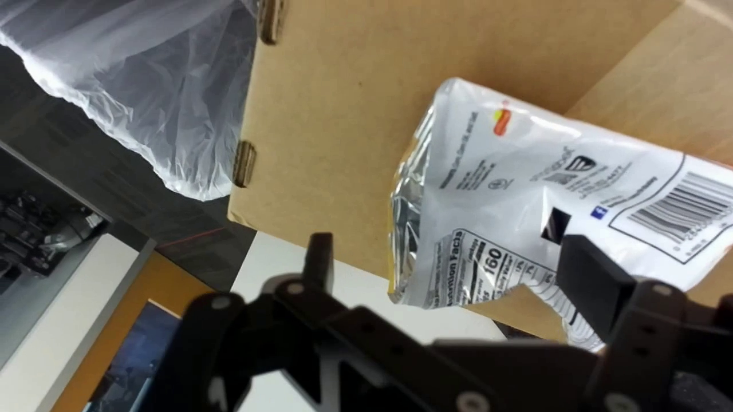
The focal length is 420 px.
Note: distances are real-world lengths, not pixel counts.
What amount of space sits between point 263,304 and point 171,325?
306.3cm

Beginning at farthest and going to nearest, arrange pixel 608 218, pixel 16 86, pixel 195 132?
1. pixel 16 86
2. pixel 195 132
3. pixel 608 218

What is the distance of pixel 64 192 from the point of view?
233.3cm

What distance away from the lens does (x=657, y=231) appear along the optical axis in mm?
170

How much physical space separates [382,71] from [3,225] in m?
2.979

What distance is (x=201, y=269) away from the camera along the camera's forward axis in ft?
8.990

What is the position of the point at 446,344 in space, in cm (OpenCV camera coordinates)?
(1.8, 3.2, 9.7)

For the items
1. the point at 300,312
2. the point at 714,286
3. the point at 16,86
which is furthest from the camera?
the point at 16,86

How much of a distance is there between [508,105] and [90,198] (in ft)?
8.824

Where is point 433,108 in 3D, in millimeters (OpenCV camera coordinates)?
(23, -36, 152)

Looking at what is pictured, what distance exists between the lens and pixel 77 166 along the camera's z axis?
82.80 inches

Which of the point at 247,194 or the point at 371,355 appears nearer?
the point at 371,355

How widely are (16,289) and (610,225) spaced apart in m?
3.435

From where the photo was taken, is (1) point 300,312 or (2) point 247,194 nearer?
(1) point 300,312

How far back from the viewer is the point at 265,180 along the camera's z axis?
0.231 meters

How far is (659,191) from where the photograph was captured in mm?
158

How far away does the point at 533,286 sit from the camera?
182 millimetres

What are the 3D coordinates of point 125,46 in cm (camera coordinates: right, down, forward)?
(-35.7, -23.6, 61.6)

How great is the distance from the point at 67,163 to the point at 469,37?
8.151 feet

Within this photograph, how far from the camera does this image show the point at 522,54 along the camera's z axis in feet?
0.476

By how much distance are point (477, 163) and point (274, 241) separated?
84.5 centimetres

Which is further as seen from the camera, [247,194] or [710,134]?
[247,194]

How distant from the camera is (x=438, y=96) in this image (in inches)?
5.87
